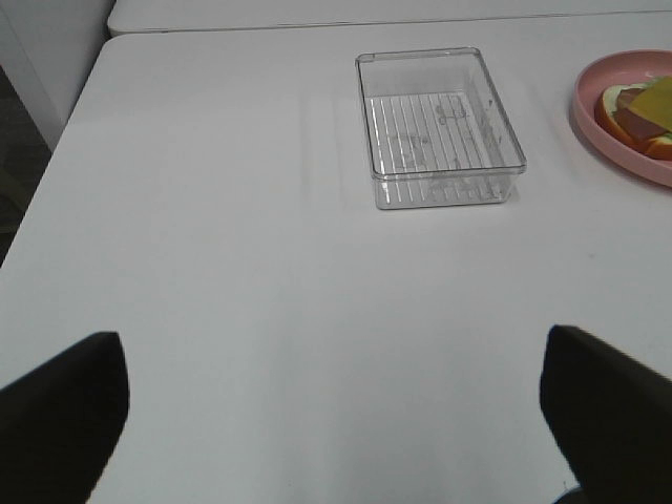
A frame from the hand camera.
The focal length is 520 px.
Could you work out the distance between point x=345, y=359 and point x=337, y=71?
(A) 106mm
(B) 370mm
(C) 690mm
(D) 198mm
(B) 370mm
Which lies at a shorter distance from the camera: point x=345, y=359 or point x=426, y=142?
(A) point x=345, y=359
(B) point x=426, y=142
(A) point x=345, y=359
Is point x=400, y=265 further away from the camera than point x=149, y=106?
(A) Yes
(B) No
(B) No
